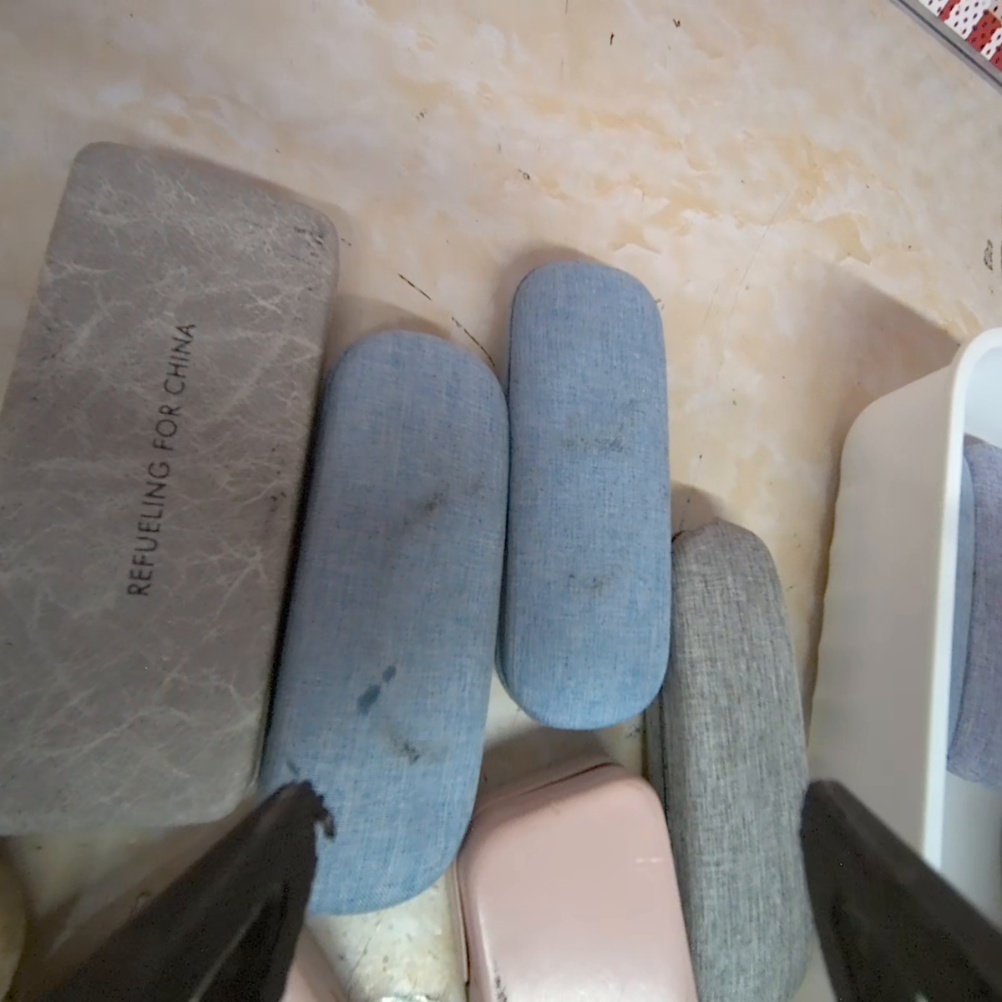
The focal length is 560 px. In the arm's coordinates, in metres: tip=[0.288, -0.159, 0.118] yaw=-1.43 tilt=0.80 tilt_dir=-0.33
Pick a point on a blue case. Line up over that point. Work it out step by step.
Blue case: at (387, 608)
Where the gripper would land: (441, 741)
Offset right in the picture ≈ -0.018 m
Offset up in the picture ≈ 0.034 m
Picture right, in the arm's axes = (cos(yaw), sin(yaw)) = (cos(-1.43), sin(-1.43)) = (0.140, -0.990)
Picture up, in the arm's axes = (-sin(yaw), cos(yaw)) = (0.990, 0.140)
Move = offset right * picture right + offset up * picture up = -0.018 * (0.140, -0.990) + 0.034 * (0.990, 0.140) = (0.031, 0.023) m
Goal = tip + move = (0.288, -0.159) + (0.031, 0.023) = (0.319, -0.136) m
Distance to move = sqrt(0.031^2 + 0.023^2) = 0.039 m
Lined up before moving (within 0.02 m)? 0.039 >= 0.02, so no
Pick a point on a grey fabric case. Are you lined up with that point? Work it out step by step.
Grey fabric case: at (733, 737)
Where the gripper would land: (441, 741)
Offset right in the picture ≈ 0.100 m
Offset up in the picture ≈ -0.005 m
Picture right, in the arm's axes = (cos(yaw), sin(yaw)) = (cos(-1.43), sin(-1.43)) = (0.140, -0.990)
Picture up, in the arm's axes = (-sin(yaw), cos(yaw)) = (0.990, 0.140)
Move = offset right * picture right + offset up * picture up = 0.100 * (0.140, -0.990) + (-0.005) * (0.990, 0.140) = (0.009, -0.100) m
Goal = tip + move = (0.288, -0.159) + (0.009, -0.100) = (0.297, -0.259) m
Distance to move = sqrt(0.009^2 + (-0.100)^2) = 0.100 m
Lined up (within 0.02 m)? 0.100 >= 0.02, so no
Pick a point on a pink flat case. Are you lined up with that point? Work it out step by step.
Pink flat case: at (570, 894)
Where the gripper would land: (441, 741)
Offset right in the picture ≈ 0.042 m
Offset up in the picture ≈ -0.044 m
Picture right, in the arm's axes = (cos(yaw), sin(yaw)) = (cos(-1.43), sin(-1.43)) = (0.140, -0.990)
Picture up, in the arm's axes = (-sin(yaw), cos(yaw)) = (0.990, 0.140)
Move = offset right * picture right + offset up * picture up = 0.042 * (0.140, -0.990) + (-0.044) * (0.990, 0.140) = (-0.038, -0.048) m
Goal = tip + move = (0.288, -0.159) + (-0.038, -0.048) = (0.250, -0.207) m
Distance to move = sqrt((-0.038)^2 + (-0.048)^2) = 0.061 m
Lined up (within 0.02 m)? 0.061 >= 0.02, so no
